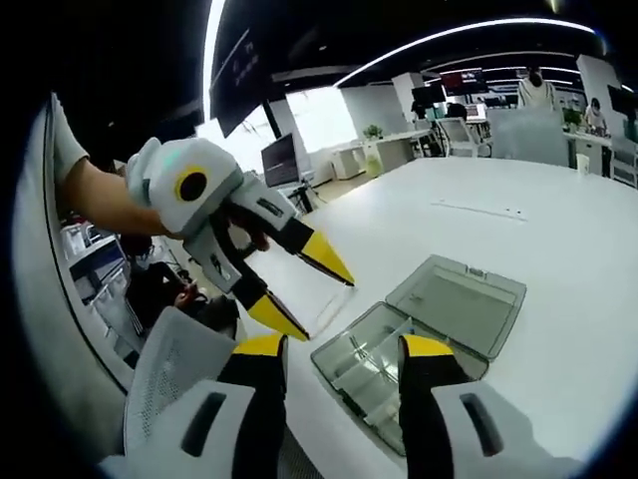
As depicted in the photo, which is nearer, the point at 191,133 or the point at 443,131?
the point at 443,131

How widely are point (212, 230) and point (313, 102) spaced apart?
542.9 cm

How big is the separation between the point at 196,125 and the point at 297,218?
4.70 m

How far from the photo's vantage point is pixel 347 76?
3.94 metres

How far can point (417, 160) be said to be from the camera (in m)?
1.15

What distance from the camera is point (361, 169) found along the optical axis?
190.95 inches

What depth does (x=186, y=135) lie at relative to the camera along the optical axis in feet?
10.19

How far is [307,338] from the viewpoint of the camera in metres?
0.15

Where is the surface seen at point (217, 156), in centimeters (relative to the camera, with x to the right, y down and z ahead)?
(-8.2, -6.1, 12.2)

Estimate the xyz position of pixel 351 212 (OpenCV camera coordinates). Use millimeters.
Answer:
(57, -106, 718)

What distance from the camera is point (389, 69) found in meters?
3.96

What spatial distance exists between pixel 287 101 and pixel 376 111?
2.56 m

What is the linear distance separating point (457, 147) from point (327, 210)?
199.8cm

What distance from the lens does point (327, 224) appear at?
27.55 inches

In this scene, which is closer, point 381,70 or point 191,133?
point 191,133

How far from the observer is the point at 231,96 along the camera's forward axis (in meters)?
0.71

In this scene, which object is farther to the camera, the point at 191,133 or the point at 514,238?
the point at 191,133

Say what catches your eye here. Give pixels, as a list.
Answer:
- bright window (324,115)
